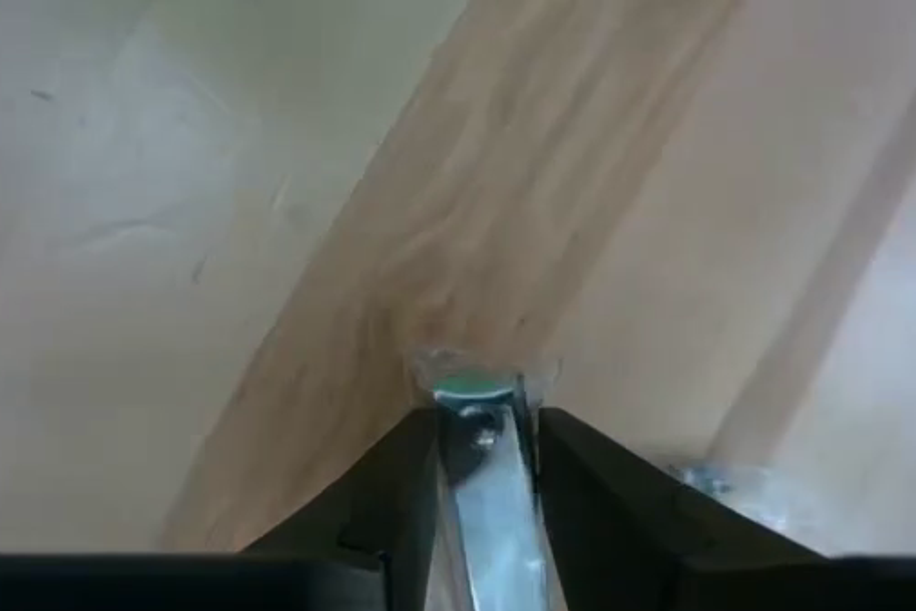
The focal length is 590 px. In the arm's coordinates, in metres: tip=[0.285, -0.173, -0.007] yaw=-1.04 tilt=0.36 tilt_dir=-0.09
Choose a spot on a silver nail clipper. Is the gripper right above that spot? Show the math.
Silver nail clipper: at (474, 388)
Spot straight below the gripper: (495, 434)
Error right in the picture ≈ -0.005 m
Error up in the picture ≈ 0.010 m
Picture right, in the arm's axes = (cos(yaw), sin(yaw)) = (cos(-1.04), sin(-1.04)) = (0.506, -0.862)
Picture up, in the arm's axes = (-sin(yaw), cos(yaw)) = (0.862, 0.506)
Move = error right × picture right + error up × picture up = -0.005 × (0.506, -0.862) + 0.010 × (0.862, 0.506) = (0.006, 0.009) m
Target = tip + move = (0.285, -0.173) + (0.006, 0.009) = (0.291, -0.164) m
Length of the move = √(0.006² + 0.009²) = 0.011 m
Lined up (within 0.02 m)? 0.011 < 0.02, so yes
